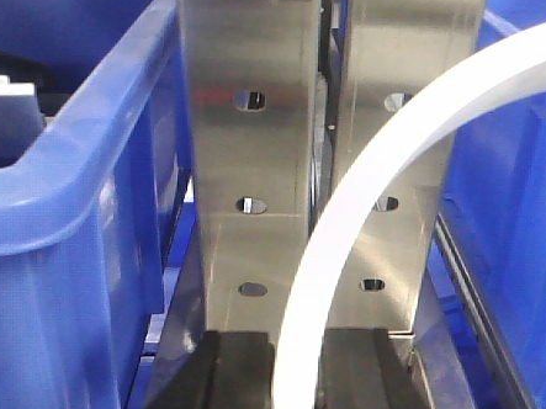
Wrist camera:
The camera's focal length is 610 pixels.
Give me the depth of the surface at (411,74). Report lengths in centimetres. 22.4cm
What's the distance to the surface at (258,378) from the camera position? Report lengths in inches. 3.9in
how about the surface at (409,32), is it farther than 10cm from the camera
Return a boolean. True
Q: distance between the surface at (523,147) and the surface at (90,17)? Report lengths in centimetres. 39.8cm
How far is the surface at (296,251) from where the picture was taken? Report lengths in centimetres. 26.7cm
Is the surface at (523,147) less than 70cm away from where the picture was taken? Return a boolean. True
